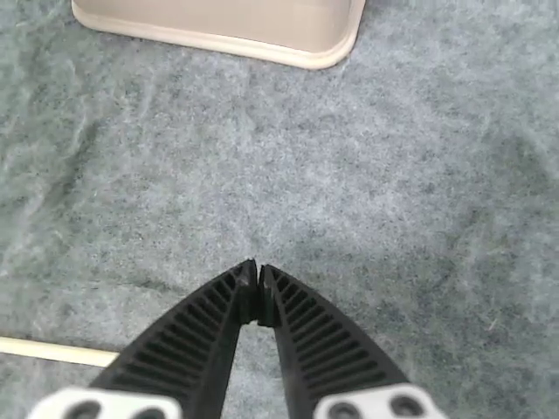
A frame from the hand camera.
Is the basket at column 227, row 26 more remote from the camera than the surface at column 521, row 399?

yes

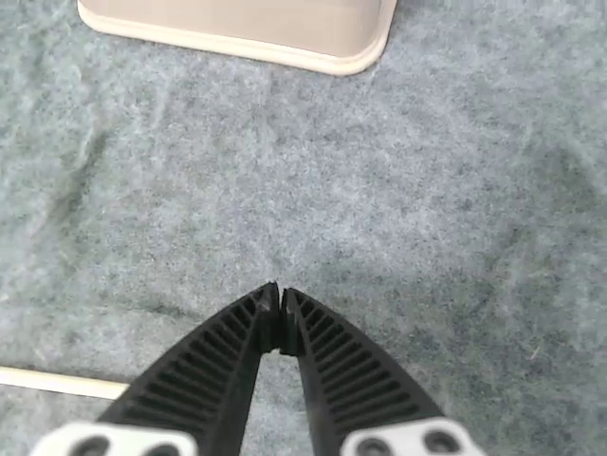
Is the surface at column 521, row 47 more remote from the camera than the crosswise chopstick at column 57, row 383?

yes

